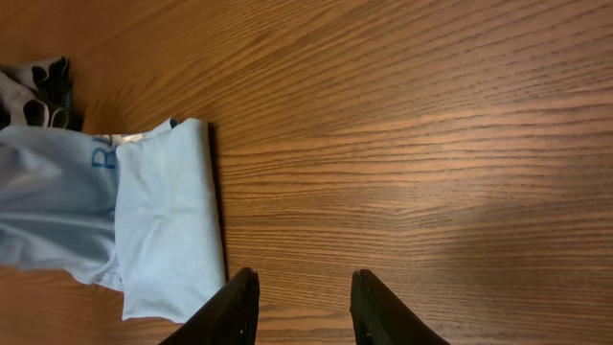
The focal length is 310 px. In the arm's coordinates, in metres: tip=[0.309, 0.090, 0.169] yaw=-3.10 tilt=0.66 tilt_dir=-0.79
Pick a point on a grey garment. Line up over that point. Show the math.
Grey garment: at (58, 172)
Spot straight below the gripper: (406, 222)
Offset right in the picture ≈ -0.392 m
Offset up in the picture ≈ 0.043 m
Picture right, in the arm's axes = (cos(yaw), sin(yaw)) = (cos(-3.10), sin(-3.10)) = (-0.999, -0.042)
Picture up, in the arm's axes = (-sin(yaw), cos(yaw)) = (0.042, -0.999)
Move = offset right · picture right + offset up · picture up = -0.392 · (-0.999, -0.042) + 0.043 · (0.042, -0.999) = (0.393, -0.026) m
New position = tip + move = (0.309, 0.090) + (0.393, -0.026) = (0.702, 0.064) m
Distance to move = √(0.393² + (-0.026)²) = 0.394 m
Lined up before the move (within 0.02 m)? 0.394 ≥ 0.02, so no
